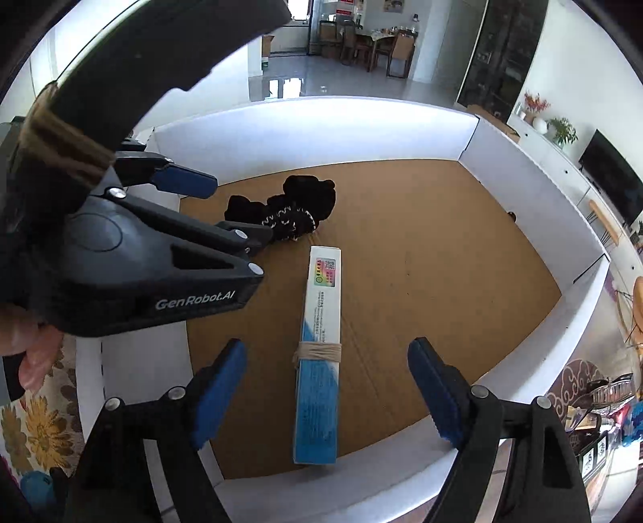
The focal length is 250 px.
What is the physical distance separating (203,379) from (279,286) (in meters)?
0.113

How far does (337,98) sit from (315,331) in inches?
8.32

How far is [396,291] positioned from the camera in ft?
0.644

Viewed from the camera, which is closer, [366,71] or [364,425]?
[364,425]

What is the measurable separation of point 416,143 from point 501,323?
24.2 centimetres

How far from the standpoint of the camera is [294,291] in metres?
0.184

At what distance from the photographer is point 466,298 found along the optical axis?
0.656 feet

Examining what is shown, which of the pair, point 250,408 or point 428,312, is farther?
point 428,312

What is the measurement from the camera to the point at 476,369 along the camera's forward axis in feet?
0.537

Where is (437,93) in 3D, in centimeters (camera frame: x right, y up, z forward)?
(167.7, 268.5, 263.7)

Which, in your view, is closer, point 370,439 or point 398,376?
point 370,439

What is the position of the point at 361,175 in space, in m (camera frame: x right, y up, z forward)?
(0.043, 0.117, 0.269)

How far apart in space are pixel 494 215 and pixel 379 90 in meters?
2.885

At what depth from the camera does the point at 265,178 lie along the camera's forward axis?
0.240m

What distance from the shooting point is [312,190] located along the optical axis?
0.181 m

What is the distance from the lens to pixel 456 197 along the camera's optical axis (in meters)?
0.281

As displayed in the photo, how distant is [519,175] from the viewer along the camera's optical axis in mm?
244

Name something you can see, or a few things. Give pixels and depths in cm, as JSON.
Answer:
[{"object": "blue-and-white box", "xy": [317, 409], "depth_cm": 10.9}]
